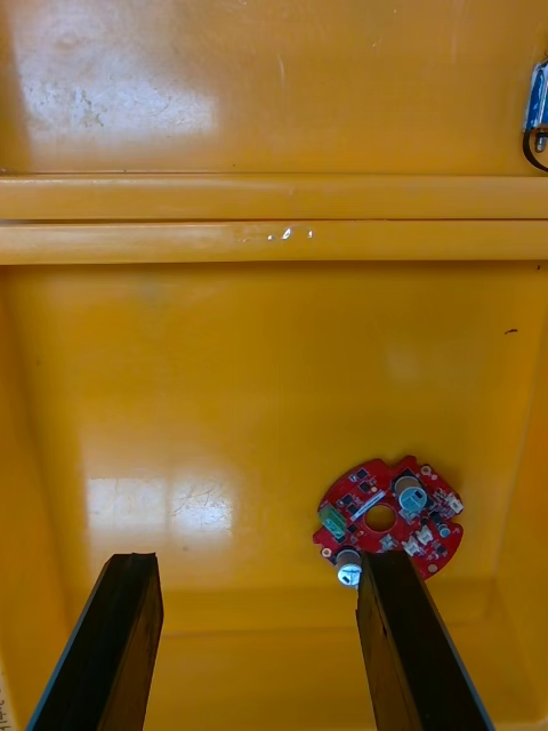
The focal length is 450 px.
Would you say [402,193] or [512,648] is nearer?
[402,193]

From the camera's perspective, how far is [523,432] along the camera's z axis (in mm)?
275

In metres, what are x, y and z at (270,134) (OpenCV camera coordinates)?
(0.003, -0.108, 0.219)

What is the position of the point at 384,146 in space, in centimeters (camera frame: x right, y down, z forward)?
(6.0, -10.3, 22.2)

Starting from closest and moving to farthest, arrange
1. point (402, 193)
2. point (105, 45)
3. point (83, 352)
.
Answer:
point (402, 193) < point (105, 45) < point (83, 352)

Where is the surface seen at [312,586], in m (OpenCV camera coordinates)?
(0.034, 0.161, 0.309)

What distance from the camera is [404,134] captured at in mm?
221

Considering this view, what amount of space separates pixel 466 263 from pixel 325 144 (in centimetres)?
9.8

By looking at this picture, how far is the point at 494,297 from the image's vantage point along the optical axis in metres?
0.25

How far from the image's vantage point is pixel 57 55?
8.11 inches

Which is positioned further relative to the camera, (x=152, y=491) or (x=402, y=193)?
(x=152, y=491)

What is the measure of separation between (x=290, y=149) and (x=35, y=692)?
35.6cm

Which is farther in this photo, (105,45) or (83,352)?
(83,352)

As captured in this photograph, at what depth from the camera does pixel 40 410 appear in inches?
10.30

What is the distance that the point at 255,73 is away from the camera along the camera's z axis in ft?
0.69

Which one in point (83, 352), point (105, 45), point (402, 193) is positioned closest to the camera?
point (402, 193)

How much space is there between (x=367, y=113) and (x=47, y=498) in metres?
0.29

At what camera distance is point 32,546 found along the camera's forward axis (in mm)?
270

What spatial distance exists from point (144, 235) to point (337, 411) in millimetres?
153

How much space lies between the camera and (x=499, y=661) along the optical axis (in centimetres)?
29.8

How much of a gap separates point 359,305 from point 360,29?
0.13 metres

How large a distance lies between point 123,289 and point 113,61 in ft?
0.35

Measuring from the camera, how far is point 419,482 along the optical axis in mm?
272
